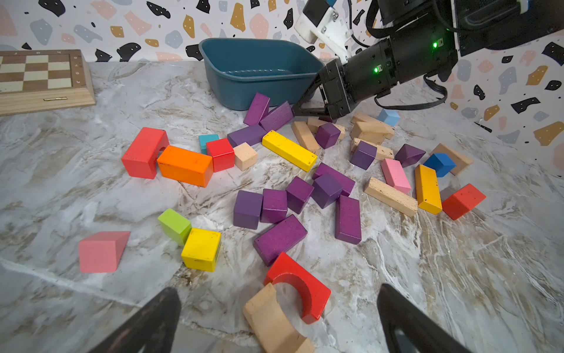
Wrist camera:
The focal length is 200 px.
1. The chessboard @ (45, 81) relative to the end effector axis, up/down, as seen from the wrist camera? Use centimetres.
8.1 centimeters up
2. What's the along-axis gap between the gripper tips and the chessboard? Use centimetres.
24.7 centimeters
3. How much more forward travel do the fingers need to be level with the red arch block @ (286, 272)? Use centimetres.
6.6 centimeters
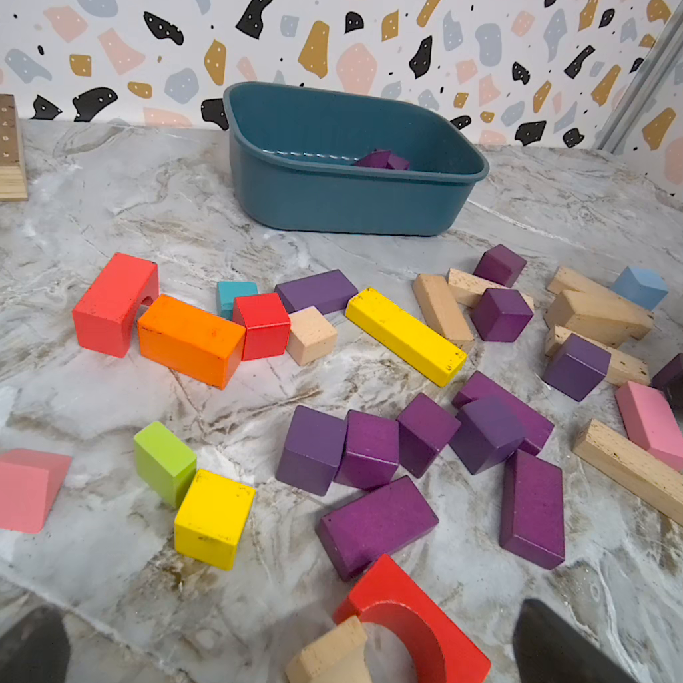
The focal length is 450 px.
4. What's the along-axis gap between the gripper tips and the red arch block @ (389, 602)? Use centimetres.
6.4 centimeters
